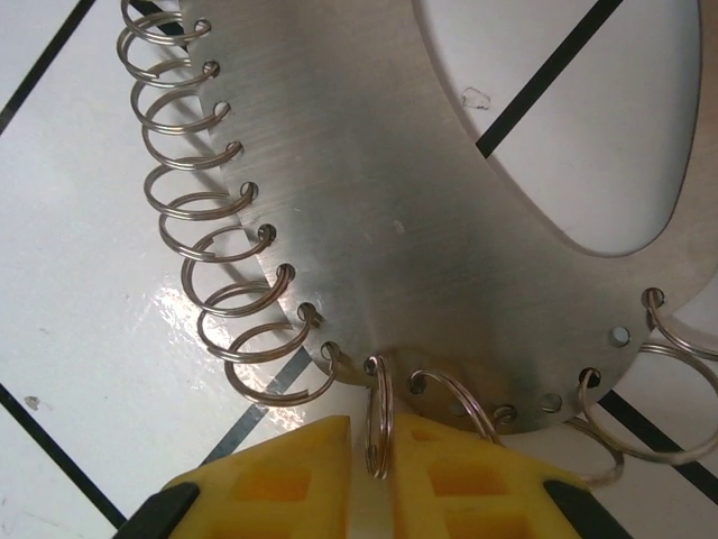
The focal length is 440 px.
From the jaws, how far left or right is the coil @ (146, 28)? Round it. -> Left by 2 inches
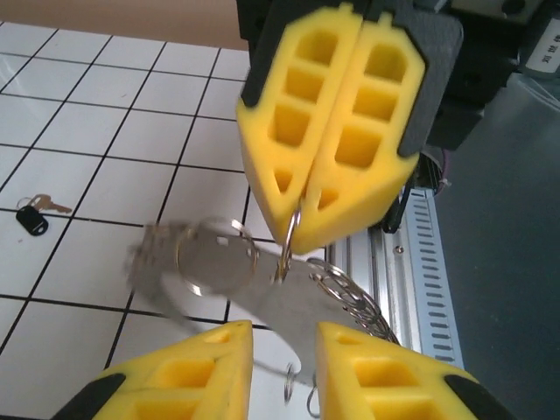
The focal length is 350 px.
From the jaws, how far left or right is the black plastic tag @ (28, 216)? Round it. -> Left by 11 inches
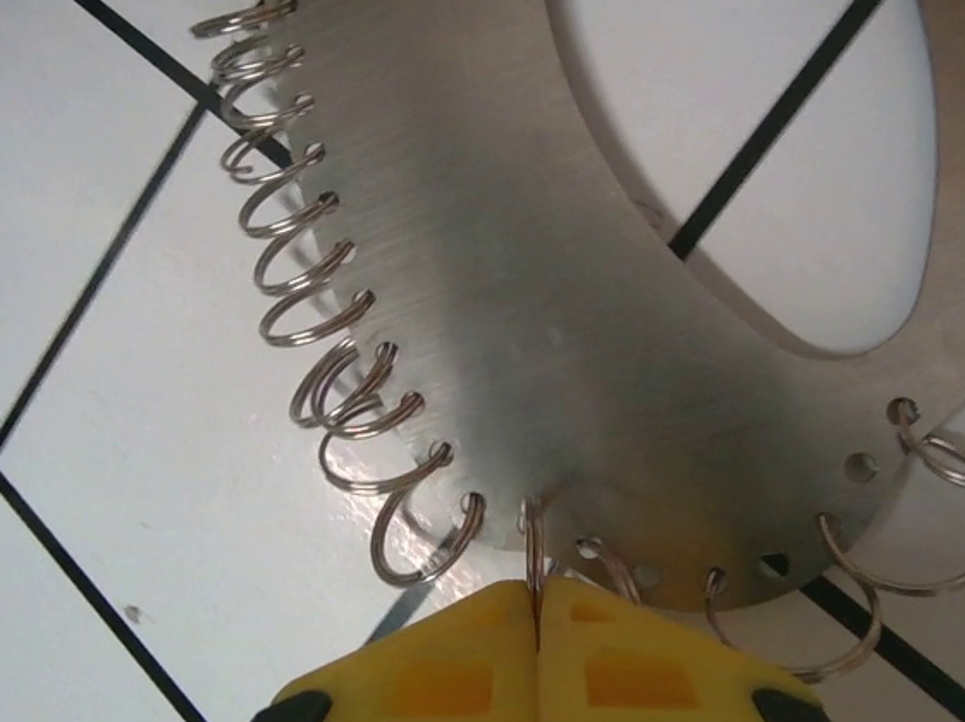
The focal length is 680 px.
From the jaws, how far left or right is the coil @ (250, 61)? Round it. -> Left by 2 inches
